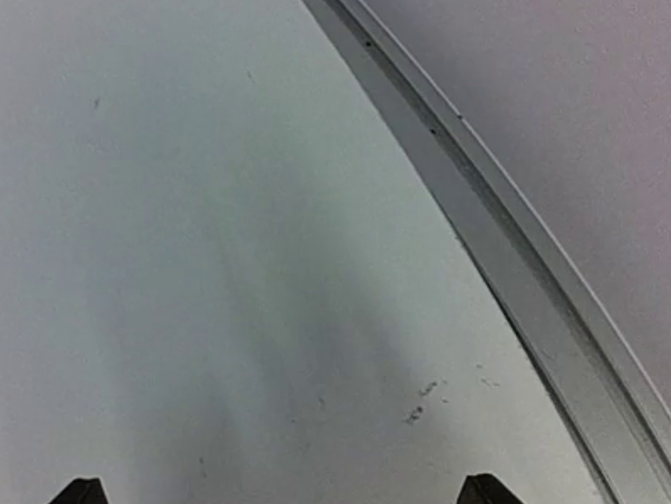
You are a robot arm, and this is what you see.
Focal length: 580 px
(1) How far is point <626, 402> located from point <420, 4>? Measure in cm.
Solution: 21.5 centimeters
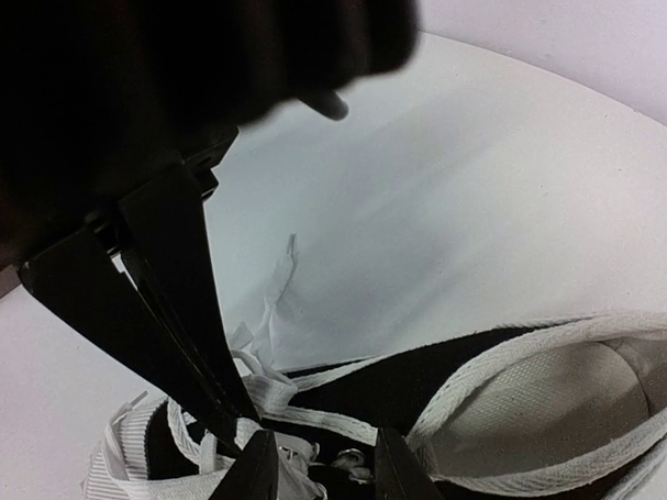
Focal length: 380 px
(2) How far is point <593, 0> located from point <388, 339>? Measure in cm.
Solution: 31.8 centimeters
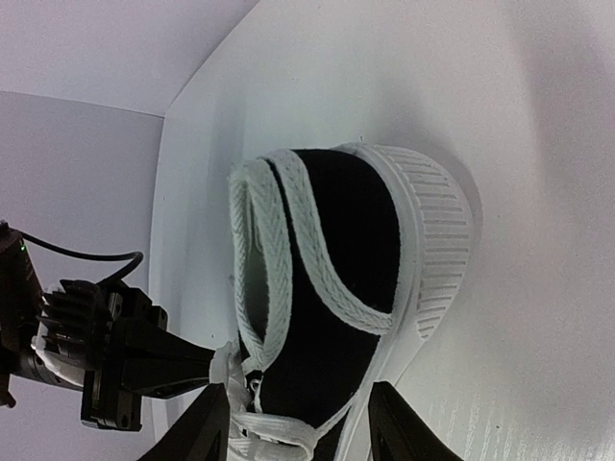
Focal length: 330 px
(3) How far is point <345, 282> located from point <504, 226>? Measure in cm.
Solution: 7.2 centimeters
